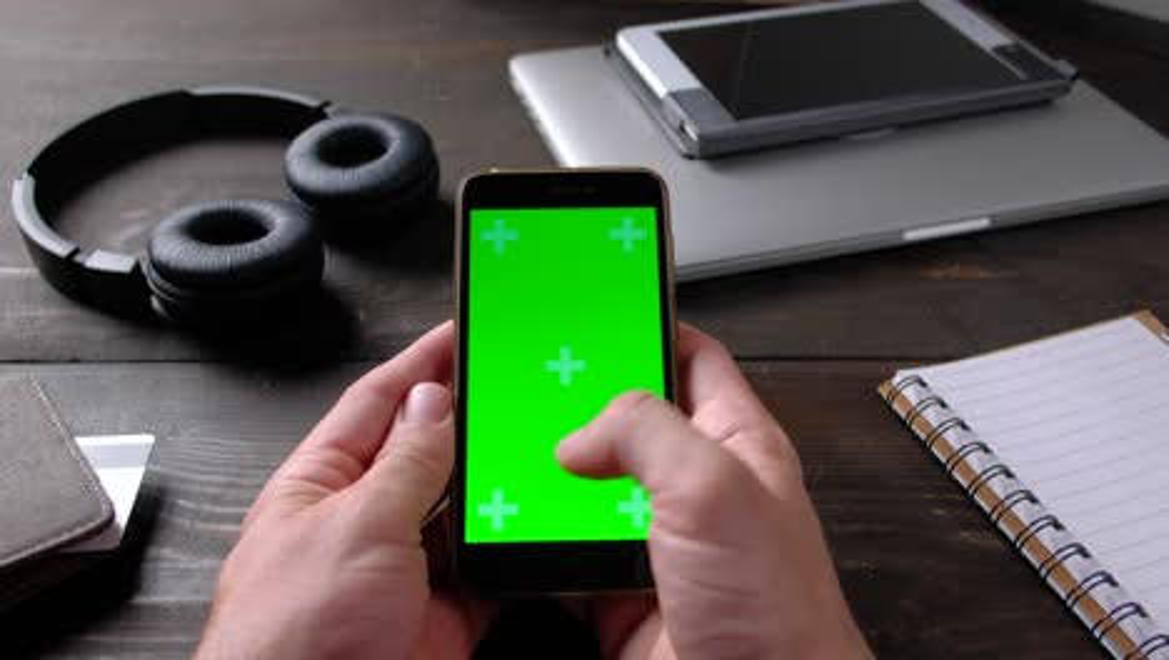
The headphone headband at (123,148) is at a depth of 69 centimetres.
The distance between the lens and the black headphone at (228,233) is 60 centimetres.
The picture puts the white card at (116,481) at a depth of 53 centimetres.
